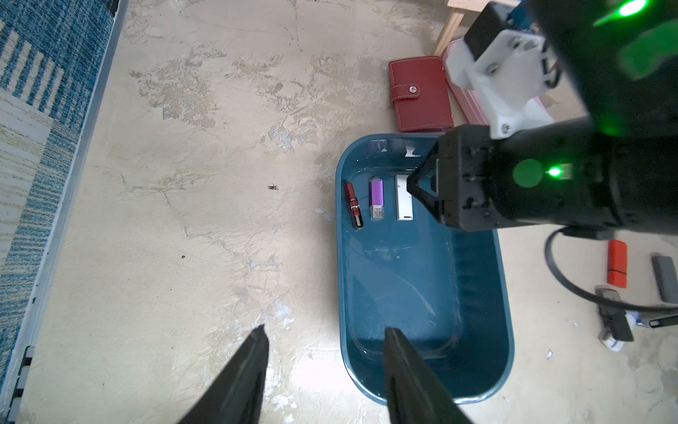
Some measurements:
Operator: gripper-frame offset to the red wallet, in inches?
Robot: 4.9in right; 2.8in up; 11.7in forward
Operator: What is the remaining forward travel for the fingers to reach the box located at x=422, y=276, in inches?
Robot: ~6.4in
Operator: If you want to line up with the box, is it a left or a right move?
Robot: right
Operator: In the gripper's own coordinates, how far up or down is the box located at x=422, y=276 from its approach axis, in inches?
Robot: 4.5in down
